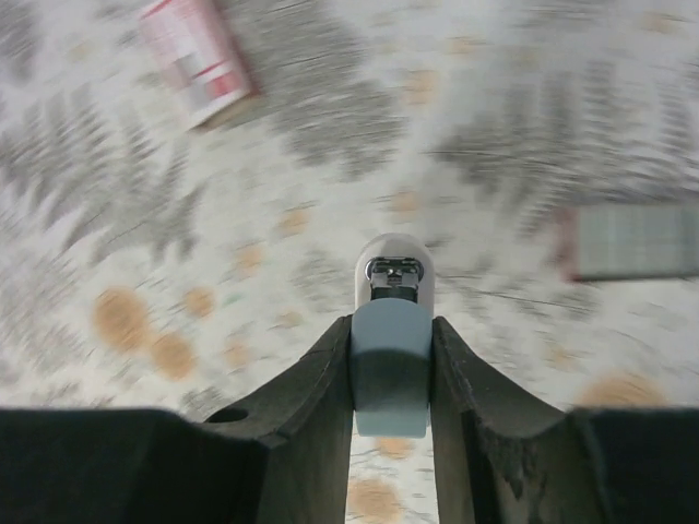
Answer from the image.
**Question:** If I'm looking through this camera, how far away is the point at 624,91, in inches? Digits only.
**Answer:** 8.1

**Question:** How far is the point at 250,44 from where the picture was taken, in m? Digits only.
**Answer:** 0.257

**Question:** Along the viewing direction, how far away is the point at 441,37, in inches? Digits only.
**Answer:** 9.0

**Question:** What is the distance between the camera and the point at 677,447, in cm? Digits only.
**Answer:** 2.9

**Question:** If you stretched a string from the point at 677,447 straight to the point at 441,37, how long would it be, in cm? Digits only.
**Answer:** 23.4

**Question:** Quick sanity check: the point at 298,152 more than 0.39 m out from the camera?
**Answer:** Nope.

